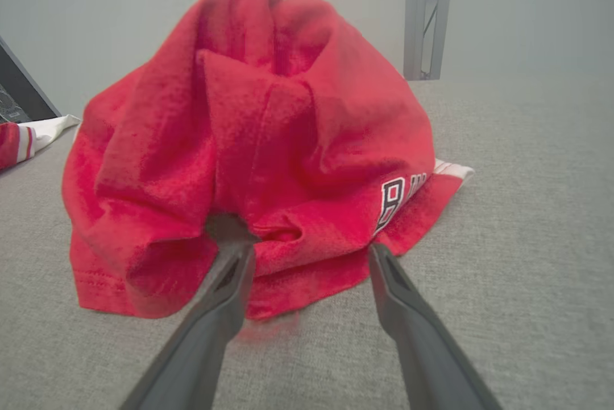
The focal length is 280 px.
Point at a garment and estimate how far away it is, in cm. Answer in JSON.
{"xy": [262, 131], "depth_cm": 9.9}
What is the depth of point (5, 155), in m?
0.300
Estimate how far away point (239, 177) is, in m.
0.111
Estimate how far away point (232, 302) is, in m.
0.080
